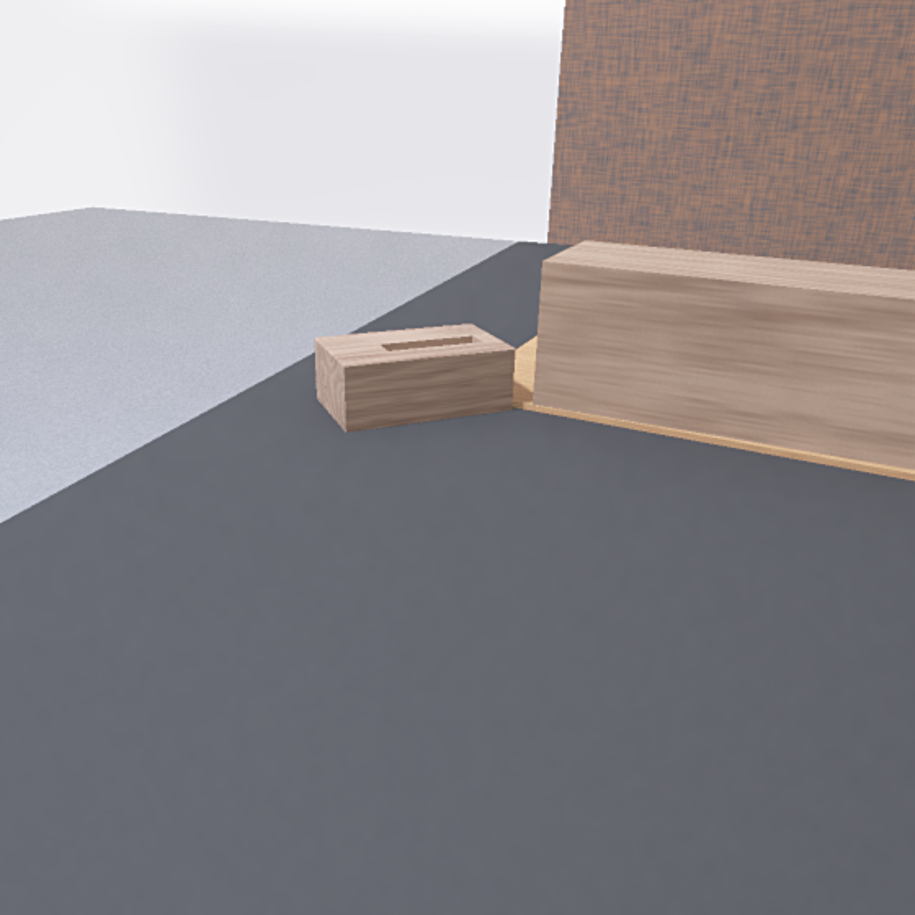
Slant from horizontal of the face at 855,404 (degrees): 90°
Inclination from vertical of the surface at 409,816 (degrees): 90°
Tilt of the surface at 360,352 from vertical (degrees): 90°
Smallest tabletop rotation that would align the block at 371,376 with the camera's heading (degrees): 65°
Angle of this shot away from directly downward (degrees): 66°
